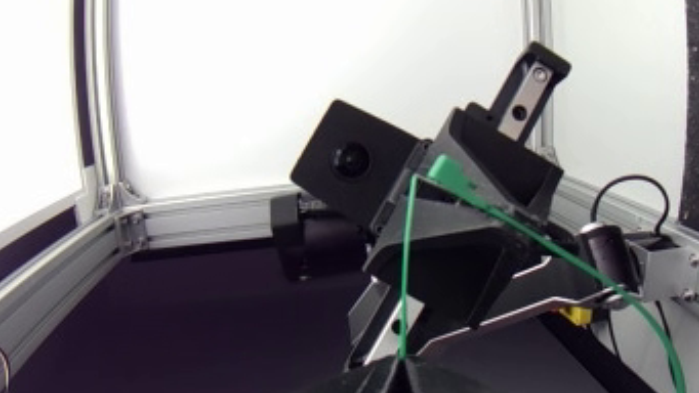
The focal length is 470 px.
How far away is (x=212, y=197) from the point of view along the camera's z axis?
2.458 ft

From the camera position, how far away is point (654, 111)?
0.476 meters

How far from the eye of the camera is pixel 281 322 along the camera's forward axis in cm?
264.1

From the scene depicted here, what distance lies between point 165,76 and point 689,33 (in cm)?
75.2

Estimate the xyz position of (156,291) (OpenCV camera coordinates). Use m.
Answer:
(-1.353, 0.627, 3.003)

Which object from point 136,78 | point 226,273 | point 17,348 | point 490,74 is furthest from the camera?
point 226,273

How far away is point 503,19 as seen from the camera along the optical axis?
2.465ft

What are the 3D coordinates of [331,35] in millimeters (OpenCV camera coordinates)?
(-35, -266, 739)

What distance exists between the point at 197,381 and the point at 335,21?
1.875m

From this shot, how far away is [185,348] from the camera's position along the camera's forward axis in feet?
7.619

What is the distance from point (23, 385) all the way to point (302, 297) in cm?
183.5

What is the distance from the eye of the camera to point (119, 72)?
0.716m

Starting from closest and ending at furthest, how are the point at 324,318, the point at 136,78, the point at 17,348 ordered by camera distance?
1. the point at 17,348
2. the point at 136,78
3. the point at 324,318

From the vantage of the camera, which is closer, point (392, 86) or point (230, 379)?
point (392, 86)

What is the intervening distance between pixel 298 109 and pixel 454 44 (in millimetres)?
285

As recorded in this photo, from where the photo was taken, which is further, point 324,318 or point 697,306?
point 324,318

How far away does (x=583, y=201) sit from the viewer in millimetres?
618

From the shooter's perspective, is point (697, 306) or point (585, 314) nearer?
point (697, 306)

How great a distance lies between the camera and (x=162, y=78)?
72.8 centimetres

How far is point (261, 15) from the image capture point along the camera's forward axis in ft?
2.365

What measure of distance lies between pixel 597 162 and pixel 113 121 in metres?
0.779

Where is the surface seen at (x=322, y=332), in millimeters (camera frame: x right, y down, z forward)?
(-157, 751, 2510)

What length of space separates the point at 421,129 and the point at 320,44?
0.736 ft
